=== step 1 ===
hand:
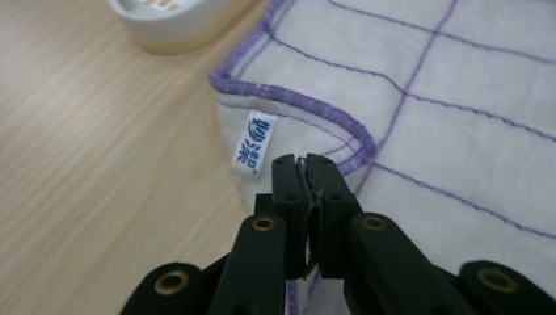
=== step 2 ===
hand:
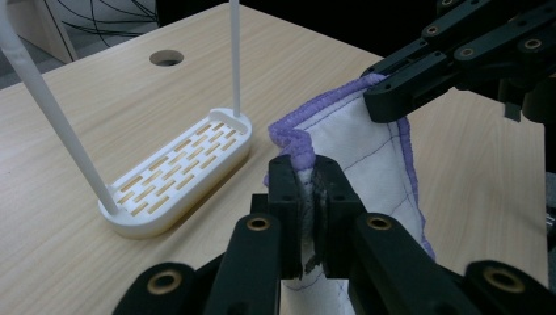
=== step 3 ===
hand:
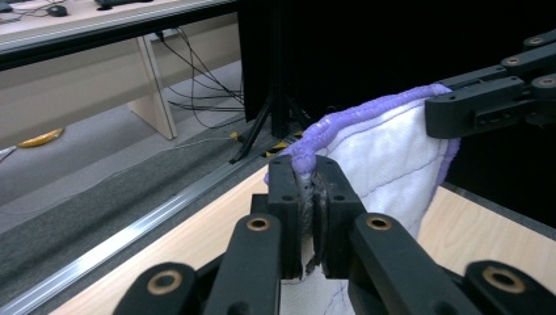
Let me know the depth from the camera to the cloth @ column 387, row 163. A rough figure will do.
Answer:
By my estimate, the cloth @ column 387, row 163 is 14 cm from the camera.
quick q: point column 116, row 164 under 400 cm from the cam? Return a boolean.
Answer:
true
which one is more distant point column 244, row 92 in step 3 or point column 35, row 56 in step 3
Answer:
Between point column 244, row 92 in step 3 and point column 35, row 56 in step 3, the more distant from the lens is point column 244, row 92 in step 3.
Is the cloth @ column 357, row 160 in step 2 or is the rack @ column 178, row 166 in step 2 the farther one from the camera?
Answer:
Given the cloth @ column 357, row 160 in step 2 and the rack @ column 178, row 166 in step 2, the farther one from the lens is the rack.
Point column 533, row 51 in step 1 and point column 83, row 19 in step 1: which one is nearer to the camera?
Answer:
Comparing point column 533, row 51 in step 1 with point column 83, row 19 in step 1, the nearer to the camera is point column 533, row 51 in step 1.
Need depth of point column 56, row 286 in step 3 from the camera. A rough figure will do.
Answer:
The camera sees point column 56, row 286 in step 3 at a depth of 102 cm.
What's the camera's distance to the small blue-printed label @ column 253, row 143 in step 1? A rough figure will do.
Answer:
The small blue-printed label @ column 253, row 143 in step 1 is at a depth of 11 cm.
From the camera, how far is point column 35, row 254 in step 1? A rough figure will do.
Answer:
The depth at point column 35, row 254 in step 1 is 13 cm.
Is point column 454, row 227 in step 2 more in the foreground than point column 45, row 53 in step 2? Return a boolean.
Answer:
true
